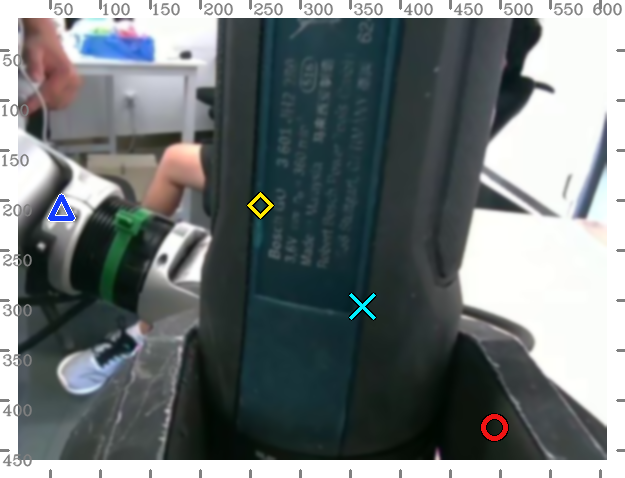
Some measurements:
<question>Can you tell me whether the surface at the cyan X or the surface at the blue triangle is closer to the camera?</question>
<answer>The surface at the cyan X is closest.</answer>
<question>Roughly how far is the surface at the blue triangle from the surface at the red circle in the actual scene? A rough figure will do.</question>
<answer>Estimated: 25 centimetres.</answer>
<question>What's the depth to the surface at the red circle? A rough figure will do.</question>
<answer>I'd estimate 7 centimetres.</answer>
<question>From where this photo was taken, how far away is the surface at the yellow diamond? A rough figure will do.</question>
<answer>It's roughly 6 centimetres from the lens.</answer>
